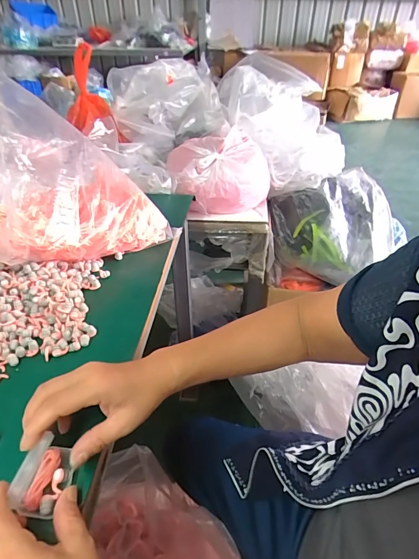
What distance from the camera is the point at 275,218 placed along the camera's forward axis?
91.7cm

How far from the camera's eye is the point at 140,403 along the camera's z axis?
0.325 m

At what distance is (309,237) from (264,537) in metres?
0.674

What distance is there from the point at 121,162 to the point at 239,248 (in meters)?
0.339

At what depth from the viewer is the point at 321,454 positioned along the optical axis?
446 mm

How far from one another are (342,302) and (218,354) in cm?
14.0

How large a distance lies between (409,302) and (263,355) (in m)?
0.177

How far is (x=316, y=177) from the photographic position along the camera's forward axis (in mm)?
877

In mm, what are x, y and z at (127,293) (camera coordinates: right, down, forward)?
(-128, 22, 552)

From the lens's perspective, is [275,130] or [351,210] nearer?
[351,210]

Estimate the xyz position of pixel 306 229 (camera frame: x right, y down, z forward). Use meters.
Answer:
(0.249, -0.128, 0.912)

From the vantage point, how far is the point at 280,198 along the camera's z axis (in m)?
0.941

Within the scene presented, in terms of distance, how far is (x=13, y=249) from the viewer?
0.469 meters

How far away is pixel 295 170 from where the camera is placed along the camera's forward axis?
0.915m

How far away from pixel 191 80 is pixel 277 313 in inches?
30.94

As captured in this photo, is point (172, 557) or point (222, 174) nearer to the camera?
point (172, 557)

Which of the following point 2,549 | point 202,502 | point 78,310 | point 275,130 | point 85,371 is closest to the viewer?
point 2,549

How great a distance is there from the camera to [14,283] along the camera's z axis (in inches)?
18.78

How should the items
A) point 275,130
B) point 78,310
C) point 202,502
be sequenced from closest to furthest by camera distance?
1. point 78,310
2. point 202,502
3. point 275,130

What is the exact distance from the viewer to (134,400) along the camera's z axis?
12.66 inches

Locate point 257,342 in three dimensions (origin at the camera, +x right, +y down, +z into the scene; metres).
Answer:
(0.054, 0.071, 0.400)

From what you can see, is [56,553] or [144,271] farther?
[144,271]

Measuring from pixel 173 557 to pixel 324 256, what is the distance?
2.340 ft
